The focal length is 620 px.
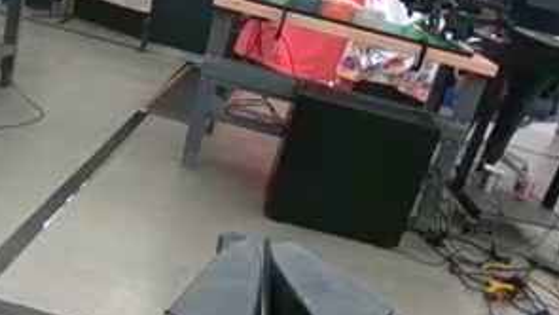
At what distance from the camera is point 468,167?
3.215 meters

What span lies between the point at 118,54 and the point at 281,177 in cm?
254.9

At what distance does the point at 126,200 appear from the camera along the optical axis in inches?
95.28

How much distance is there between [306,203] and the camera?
8.591 feet

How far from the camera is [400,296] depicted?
2327 mm

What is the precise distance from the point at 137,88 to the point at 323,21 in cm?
172.5

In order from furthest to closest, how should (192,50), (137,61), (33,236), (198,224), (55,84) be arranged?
(192,50)
(137,61)
(55,84)
(198,224)
(33,236)

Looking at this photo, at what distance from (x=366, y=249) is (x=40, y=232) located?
52.19 inches

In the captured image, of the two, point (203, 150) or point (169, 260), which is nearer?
point (169, 260)

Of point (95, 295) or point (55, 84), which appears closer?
point (95, 295)

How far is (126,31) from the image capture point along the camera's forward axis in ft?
16.438

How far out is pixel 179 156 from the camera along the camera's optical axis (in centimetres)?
300.5

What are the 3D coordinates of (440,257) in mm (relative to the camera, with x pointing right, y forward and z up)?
(682, 2746, -429)

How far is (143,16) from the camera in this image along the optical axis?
4.904 meters

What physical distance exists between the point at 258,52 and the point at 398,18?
4.102 feet

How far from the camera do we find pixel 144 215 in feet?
7.759

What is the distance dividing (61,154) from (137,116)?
0.774 m

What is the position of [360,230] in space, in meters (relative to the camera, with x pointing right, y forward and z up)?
(0.334, 2.656, -0.308)

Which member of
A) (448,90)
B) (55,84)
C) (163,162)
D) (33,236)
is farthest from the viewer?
(55,84)

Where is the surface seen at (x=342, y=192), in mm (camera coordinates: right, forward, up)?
(250, 2601, -145)

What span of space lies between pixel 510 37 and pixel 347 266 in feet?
4.168

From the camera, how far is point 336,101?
2.494 metres
